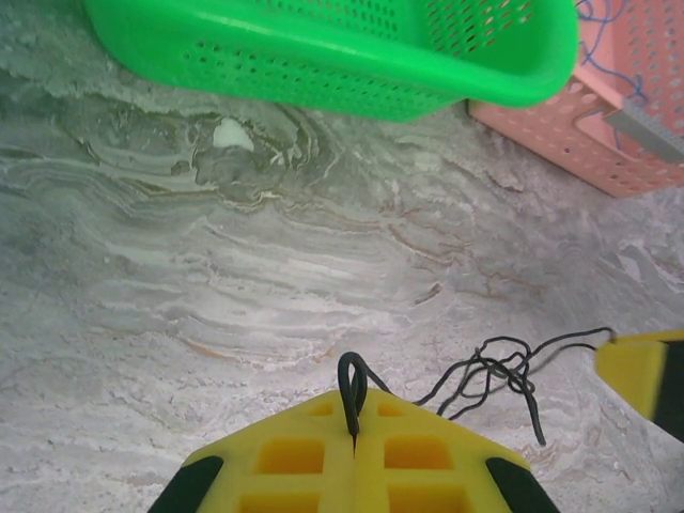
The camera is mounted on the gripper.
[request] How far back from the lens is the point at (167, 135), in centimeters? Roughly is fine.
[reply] About 21 cm.
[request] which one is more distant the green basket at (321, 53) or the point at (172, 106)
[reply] The point at (172, 106).
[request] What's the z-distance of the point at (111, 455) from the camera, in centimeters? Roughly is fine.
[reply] About 17 cm.
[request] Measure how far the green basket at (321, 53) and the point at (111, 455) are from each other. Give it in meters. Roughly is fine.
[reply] About 0.18 m.
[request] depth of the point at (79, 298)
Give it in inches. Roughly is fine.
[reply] About 7 in.
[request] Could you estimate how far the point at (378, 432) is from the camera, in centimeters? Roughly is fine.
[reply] About 7 cm.
